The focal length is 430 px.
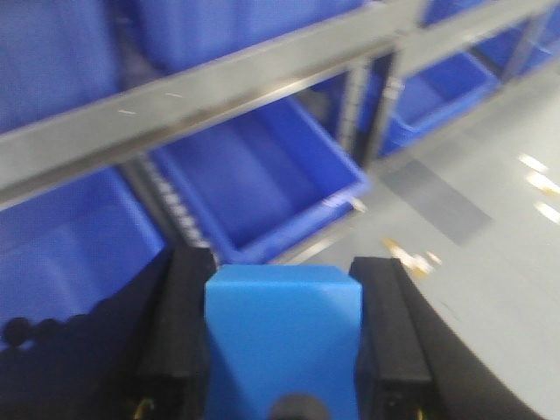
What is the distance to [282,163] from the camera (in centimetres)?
102.1

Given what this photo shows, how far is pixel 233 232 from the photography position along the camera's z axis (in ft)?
3.057

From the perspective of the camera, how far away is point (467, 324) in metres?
1.277

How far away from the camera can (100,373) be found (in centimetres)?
6.6

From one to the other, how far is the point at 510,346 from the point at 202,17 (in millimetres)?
1210

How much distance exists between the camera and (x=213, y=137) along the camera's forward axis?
1055mm

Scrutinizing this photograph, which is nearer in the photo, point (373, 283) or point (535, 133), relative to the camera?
point (373, 283)

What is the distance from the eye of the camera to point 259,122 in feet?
3.526

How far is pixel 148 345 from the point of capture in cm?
8.3

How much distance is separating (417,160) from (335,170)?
786 millimetres

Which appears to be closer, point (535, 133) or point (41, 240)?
point (41, 240)

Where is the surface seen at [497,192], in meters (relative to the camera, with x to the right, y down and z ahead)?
(0.808, 0.003, 1.555)

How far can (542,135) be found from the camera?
1.775 metres

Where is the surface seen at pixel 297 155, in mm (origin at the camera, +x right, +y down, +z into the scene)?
(63, -84, 1015)

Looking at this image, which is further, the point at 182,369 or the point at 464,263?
the point at 464,263

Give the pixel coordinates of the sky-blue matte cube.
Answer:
(281, 351)

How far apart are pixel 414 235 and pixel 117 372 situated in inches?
55.89
